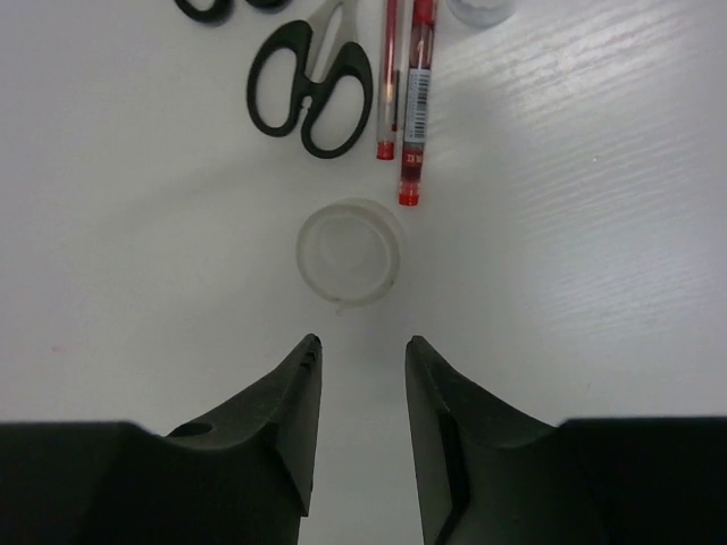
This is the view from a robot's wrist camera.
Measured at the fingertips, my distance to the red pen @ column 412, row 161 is 9.1 centimetres.
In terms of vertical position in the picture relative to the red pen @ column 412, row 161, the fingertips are further down.
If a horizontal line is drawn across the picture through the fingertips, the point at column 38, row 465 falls below it.
